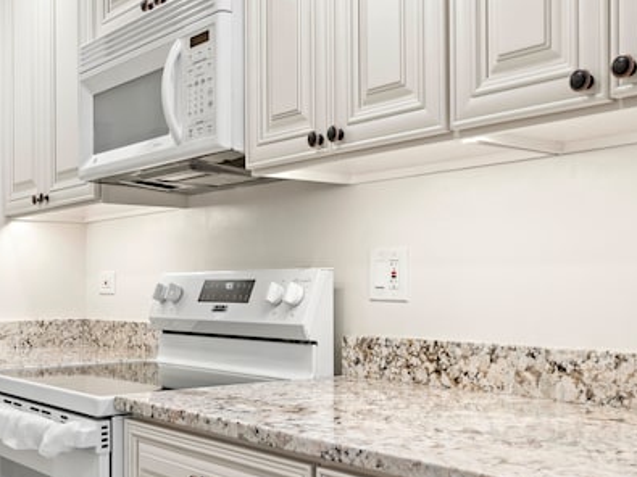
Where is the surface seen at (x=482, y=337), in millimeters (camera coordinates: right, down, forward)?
(355, 215, 1767)

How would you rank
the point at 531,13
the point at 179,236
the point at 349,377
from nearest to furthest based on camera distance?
the point at 531,13 < the point at 349,377 < the point at 179,236

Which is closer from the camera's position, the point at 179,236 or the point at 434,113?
the point at 434,113

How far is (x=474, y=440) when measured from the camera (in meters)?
1.16

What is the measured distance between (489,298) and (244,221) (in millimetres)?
929

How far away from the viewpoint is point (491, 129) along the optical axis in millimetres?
1384

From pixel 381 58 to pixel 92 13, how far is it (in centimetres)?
122

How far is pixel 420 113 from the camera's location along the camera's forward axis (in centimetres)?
149

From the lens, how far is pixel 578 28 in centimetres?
125

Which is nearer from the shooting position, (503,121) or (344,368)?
(503,121)

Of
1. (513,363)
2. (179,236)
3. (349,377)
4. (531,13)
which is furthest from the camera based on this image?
(179,236)

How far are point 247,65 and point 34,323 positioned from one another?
164cm

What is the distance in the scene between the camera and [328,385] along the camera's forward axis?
1.81 meters

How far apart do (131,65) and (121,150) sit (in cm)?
23

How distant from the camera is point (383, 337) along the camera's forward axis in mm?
1952

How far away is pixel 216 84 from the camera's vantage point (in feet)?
6.23

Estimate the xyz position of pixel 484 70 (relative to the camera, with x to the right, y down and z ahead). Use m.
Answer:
(0.28, -0.28, 1.38)

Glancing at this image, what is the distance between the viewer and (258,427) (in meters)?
1.28

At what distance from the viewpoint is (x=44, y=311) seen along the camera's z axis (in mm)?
3105

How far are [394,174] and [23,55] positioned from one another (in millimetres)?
1626

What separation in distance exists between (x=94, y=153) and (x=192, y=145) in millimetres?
535

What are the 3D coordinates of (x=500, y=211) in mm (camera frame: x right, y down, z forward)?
(386, -56, 1746)

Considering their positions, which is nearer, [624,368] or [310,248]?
[624,368]
